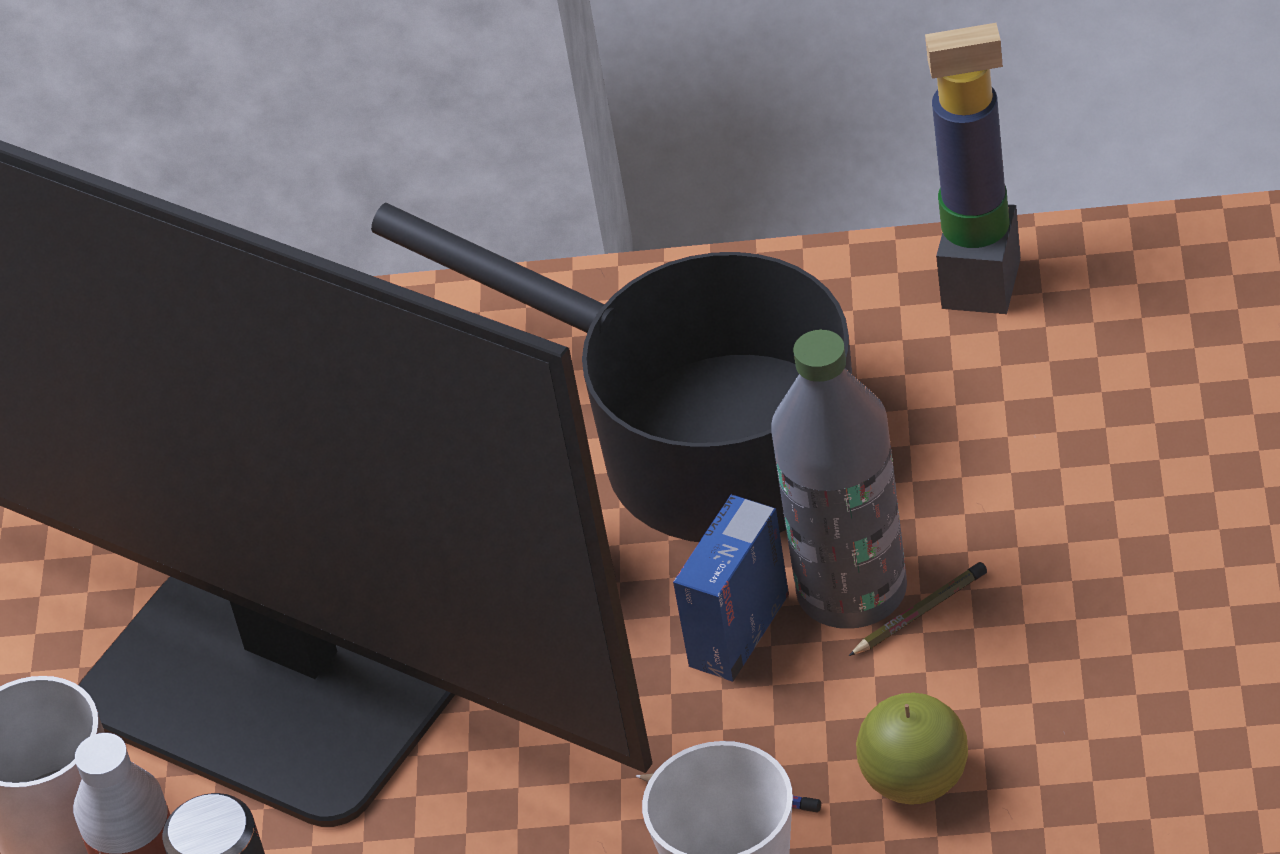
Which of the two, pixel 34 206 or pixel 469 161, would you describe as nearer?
pixel 34 206

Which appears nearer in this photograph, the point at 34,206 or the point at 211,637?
the point at 34,206

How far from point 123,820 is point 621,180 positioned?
5.825ft

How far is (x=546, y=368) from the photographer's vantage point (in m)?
2.17

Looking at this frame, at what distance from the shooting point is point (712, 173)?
13.783ft

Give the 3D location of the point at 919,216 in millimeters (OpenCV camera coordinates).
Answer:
(279, -210, 4121)

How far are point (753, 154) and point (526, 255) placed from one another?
459mm

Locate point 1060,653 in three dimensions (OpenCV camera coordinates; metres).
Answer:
(0.258, 0.139, 2.533)

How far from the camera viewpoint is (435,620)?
2424 millimetres

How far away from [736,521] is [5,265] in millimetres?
471

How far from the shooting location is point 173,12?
3.61 metres

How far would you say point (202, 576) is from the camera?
100.18 inches

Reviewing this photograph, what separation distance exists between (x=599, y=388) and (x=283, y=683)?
28.2 cm

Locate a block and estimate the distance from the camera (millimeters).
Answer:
[980,272], 2708 millimeters

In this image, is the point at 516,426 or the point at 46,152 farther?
the point at 46,152

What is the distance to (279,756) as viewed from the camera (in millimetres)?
2542

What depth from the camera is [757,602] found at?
8.360 ft

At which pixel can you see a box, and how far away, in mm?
(731,587), 2504 mm

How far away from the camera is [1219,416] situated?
8.687 feet
